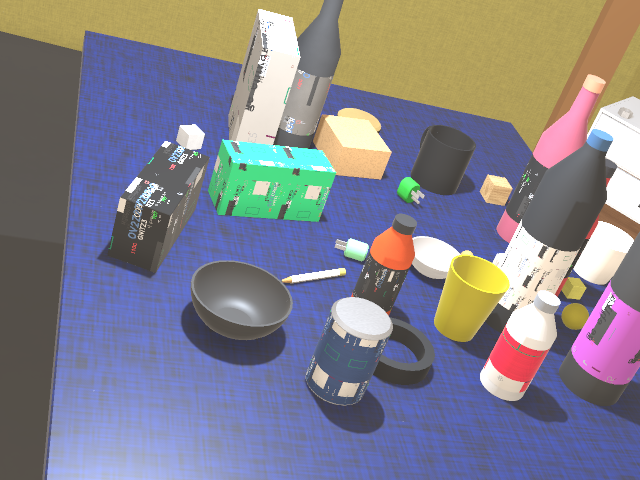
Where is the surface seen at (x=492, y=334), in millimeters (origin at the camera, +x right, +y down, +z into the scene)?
(244, 134, 1296)

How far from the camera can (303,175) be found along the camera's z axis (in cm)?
134.3

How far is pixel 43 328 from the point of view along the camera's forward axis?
2287 millimetres

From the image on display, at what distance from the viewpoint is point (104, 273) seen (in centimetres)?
114.3

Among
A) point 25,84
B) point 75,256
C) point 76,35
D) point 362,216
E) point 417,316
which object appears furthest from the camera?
point 76,35

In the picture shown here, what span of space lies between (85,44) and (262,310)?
2.533 ft

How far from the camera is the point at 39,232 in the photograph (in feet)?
8.548

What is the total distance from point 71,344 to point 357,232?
1.752ft

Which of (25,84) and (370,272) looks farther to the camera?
(25,84)

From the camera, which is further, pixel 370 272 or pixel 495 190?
pixel 495 190

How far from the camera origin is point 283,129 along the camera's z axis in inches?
60.68

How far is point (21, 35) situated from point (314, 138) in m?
2.387

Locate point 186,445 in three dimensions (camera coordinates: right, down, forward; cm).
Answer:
(-13.8, 21.3, 95.0)

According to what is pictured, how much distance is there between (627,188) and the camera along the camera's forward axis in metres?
2.933

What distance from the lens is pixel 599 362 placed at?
1203mm

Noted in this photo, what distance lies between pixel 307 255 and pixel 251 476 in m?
0.440

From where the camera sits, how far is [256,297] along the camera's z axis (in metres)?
1.169
